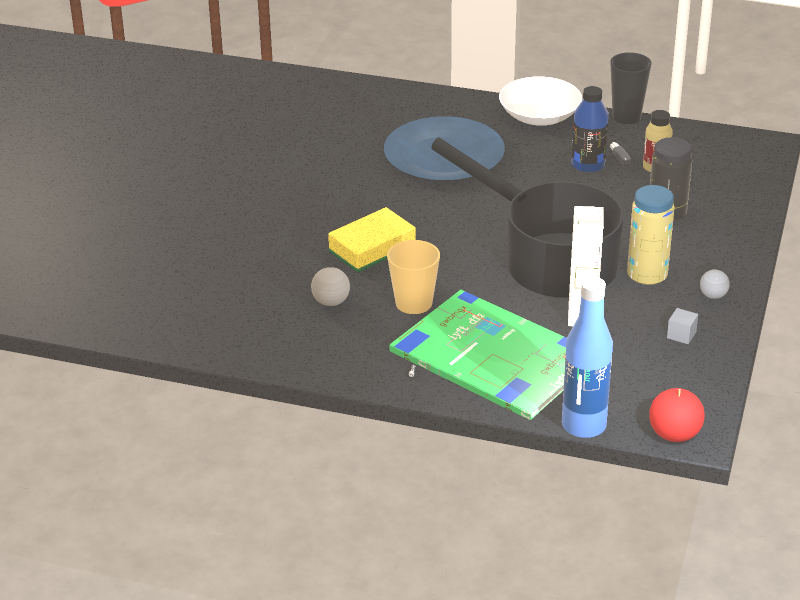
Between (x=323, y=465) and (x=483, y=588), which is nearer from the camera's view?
(x=483, y=588)

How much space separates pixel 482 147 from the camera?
2.898m

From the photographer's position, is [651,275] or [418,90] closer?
[651,275]

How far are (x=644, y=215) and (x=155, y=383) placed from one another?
5.002 ft

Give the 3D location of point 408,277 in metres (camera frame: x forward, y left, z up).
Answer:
(2.496, -0.012, 0.032)

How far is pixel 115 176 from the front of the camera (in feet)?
9.359

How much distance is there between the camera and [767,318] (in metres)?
3.895

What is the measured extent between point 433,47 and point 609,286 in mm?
2429

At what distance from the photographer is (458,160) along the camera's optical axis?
267.3 cm

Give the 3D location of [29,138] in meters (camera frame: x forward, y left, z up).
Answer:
(2.951, 0.624, 0.272)

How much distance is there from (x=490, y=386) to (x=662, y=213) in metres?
0.374

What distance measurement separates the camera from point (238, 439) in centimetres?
358.8

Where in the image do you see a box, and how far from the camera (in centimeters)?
(584, 253), 244.0 centimeters

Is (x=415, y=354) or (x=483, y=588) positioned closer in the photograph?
(x=415, y=354)

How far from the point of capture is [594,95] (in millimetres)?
2777

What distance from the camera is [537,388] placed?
2390 mm

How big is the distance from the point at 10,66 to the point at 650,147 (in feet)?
3.824

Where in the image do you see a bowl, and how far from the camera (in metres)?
(540, 100), 3.022 metres

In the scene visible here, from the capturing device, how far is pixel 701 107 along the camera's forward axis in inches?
182.46
